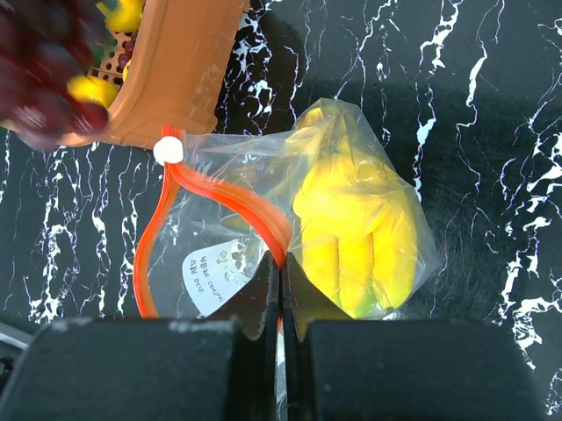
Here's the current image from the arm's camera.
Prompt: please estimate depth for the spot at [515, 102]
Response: Approx. 32.5 cm

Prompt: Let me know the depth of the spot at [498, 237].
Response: Approx. 33.1 cm

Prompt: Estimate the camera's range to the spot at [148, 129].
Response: Approx. 32.1 cm

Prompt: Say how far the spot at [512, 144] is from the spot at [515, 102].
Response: Approx. 4.0 cm

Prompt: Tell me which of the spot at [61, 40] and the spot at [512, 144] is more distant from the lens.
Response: The spot at [512, 144]

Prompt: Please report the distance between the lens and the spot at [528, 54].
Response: Approx. 32.2 cm

